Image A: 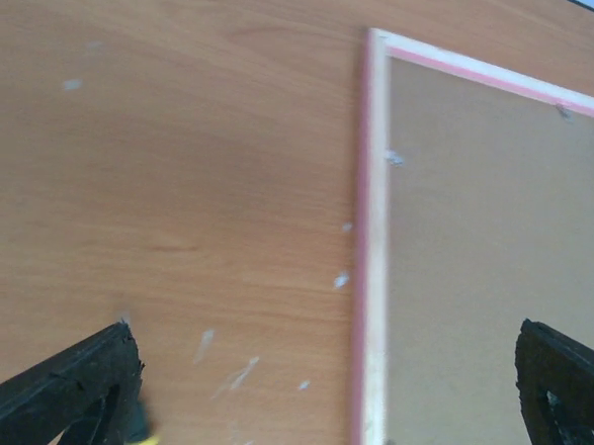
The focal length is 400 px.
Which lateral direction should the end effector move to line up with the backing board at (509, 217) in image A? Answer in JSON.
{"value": "right"}
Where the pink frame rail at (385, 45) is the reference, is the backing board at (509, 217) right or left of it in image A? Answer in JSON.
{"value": "right"}
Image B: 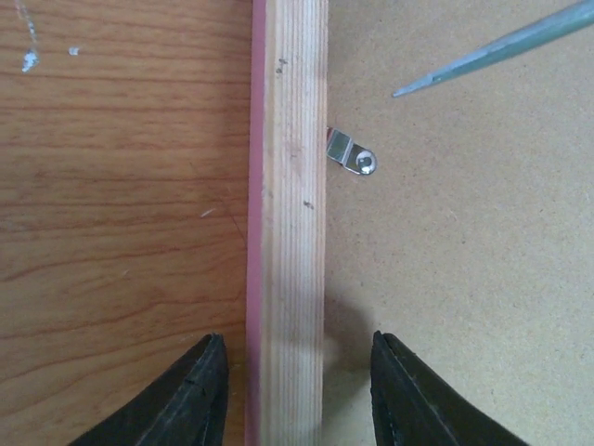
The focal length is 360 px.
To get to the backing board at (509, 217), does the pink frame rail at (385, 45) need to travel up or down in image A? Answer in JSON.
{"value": "down"}
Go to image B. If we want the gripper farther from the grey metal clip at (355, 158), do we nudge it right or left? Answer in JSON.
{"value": "left"}
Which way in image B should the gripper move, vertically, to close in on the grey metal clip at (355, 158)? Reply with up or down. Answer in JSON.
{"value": "up"}
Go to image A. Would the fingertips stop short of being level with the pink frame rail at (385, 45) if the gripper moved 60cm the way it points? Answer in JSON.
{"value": false}
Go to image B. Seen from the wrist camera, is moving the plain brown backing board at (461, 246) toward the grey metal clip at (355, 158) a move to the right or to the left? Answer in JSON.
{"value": "left"}
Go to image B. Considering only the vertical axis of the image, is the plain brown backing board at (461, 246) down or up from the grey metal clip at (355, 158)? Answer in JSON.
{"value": "down"}
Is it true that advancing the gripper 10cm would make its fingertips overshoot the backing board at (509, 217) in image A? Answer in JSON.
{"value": false}
